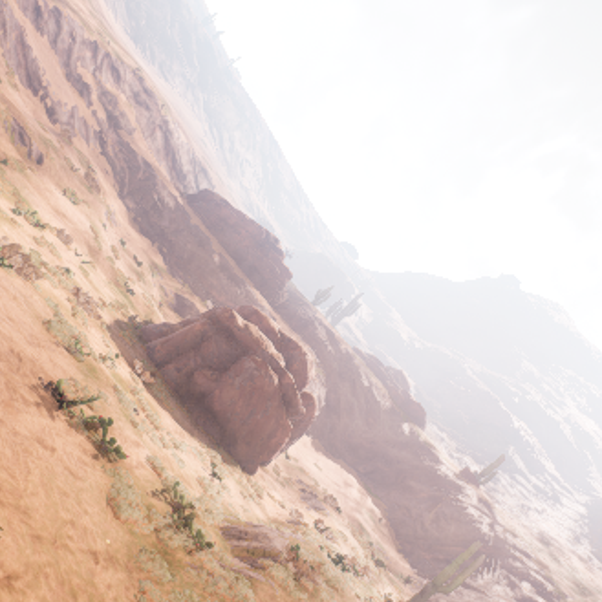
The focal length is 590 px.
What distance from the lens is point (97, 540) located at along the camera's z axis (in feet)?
27.2

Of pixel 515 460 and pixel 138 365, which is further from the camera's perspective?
pixel 515 460

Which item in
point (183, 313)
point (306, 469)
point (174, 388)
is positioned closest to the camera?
point (174, 388)

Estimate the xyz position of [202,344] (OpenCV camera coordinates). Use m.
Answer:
(-4.19, 1.84, 24.54)

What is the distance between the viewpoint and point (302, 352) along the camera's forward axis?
2801 centimetres

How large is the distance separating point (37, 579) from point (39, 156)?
27152 mm

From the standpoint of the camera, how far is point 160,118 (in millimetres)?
58339

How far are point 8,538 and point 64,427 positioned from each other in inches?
149

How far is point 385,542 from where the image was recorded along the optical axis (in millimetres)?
41356

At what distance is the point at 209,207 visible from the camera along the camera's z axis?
181 feet

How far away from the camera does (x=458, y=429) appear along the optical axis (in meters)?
79.6

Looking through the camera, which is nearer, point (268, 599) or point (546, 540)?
point (268, 599)

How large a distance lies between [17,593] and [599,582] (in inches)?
2647

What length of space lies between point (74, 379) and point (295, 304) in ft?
163

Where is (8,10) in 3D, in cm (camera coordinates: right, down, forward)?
(-1842, -1827, 3593)

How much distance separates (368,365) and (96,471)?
54.9m

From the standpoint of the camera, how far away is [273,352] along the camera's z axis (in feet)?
85.0

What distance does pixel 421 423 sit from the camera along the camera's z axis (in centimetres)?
6227

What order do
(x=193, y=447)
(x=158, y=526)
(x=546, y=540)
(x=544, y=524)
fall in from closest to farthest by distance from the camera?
1. (x=158, y=526)
2. (x=193, y=447)
3. (x=546, y=540)
4. (x=544, y=524)

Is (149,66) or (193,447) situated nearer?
(193,447)

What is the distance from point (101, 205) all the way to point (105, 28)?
114ft

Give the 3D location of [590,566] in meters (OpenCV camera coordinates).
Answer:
(30.81, 28.34, 64.02)

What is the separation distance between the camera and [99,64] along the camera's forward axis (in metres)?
51.6
